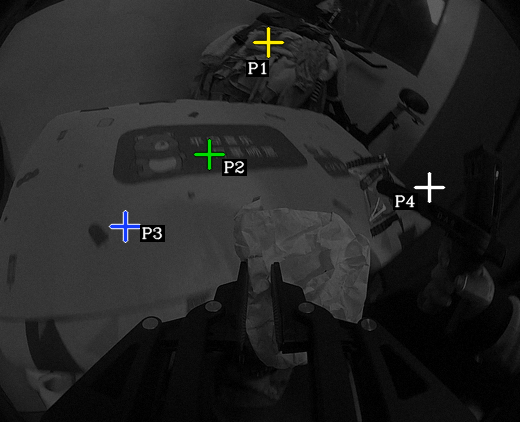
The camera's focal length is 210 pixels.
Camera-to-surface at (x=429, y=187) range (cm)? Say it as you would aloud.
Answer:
sixty-eight centimetres
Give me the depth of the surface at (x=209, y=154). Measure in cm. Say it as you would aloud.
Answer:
thirty-five centimetres
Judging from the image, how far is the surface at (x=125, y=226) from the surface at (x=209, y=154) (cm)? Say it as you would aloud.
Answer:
nineteen centimetres
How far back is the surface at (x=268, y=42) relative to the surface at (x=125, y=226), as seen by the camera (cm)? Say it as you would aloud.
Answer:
fifty-one centimetres
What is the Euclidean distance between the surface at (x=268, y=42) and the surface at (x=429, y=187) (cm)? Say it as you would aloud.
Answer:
ninety-eight centimetres
